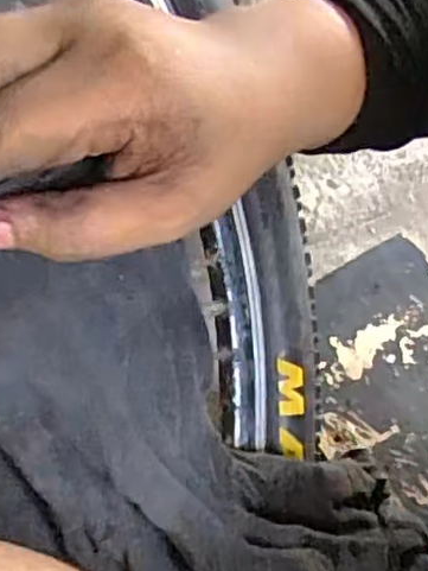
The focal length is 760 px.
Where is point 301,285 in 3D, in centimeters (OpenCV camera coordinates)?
(5.1, 0.0, 43.7)

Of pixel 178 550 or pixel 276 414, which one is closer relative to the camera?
pixel 178 550

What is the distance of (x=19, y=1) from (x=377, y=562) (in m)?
0.75

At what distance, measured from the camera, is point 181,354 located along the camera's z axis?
0.31 m

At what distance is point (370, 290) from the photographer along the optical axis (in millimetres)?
920

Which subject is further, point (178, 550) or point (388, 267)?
point (388, 267)

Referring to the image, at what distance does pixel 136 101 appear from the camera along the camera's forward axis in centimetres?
19.3

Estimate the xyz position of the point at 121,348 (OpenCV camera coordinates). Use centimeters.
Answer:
(-3.3, 2.2, 27.7)

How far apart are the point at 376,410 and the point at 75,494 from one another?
614 mm

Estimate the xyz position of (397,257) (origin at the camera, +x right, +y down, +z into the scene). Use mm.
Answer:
(236, -36, 953)

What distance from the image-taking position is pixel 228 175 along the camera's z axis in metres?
0.23

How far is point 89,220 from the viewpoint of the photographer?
0.21 m

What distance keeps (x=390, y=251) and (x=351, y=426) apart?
9.74 inches

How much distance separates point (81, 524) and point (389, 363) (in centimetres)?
63.9

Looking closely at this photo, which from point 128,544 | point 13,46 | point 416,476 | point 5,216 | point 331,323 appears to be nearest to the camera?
point 13,46

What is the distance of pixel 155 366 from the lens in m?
0.30

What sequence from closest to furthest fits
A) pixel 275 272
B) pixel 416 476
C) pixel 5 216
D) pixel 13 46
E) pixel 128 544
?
1. pixel 13 46
2. pixel 5 216
3. pixel 128 544
4. pixel 275 272
5. pixel 416 476

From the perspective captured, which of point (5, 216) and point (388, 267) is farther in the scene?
point (388, 267)

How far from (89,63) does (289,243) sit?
9.90 inches

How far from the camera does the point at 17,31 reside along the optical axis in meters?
0.20

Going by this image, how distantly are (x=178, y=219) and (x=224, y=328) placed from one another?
19.9 cm

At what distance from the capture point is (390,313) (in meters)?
0.91

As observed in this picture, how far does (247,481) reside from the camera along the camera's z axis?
38.7cm
